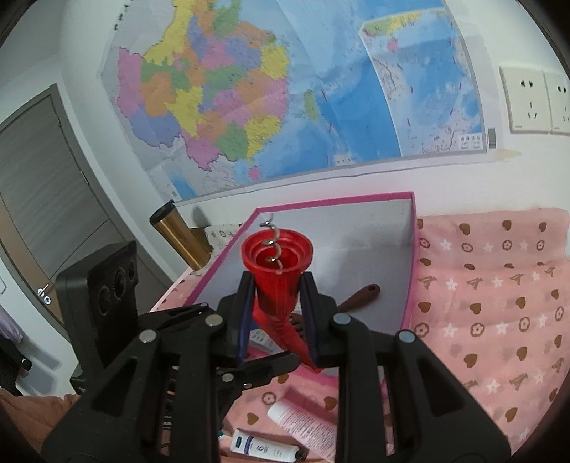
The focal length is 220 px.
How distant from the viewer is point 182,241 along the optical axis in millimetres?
535

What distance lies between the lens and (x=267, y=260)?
11.7cm

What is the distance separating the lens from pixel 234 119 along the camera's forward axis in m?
0.359

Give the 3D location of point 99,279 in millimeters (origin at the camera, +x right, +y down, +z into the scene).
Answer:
(-94, 30, 86)

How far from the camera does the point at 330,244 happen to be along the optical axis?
396mm

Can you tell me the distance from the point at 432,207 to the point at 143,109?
2.301ft

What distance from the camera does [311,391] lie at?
210 mm

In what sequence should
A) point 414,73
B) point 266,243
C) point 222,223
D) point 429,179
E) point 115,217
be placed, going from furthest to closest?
point 115,217, point 222,223, point 429,179, point 414,73, point 266,243

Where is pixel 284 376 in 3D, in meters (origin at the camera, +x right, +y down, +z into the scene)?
(0.010, 0.207, 0.243)

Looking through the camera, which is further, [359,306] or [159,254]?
[159,254]

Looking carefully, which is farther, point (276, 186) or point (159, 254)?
point (159, 254)

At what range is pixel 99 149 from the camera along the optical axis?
877 millimetres

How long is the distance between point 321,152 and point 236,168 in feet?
0.635

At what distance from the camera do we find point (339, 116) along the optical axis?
0.875ft

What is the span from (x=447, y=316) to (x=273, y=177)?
1.200 feet

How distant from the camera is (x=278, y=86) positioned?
0.279 m

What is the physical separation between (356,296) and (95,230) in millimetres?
1488

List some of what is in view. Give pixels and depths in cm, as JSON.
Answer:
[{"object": "red corkscrew", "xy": [277, 281], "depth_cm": 10.4}]
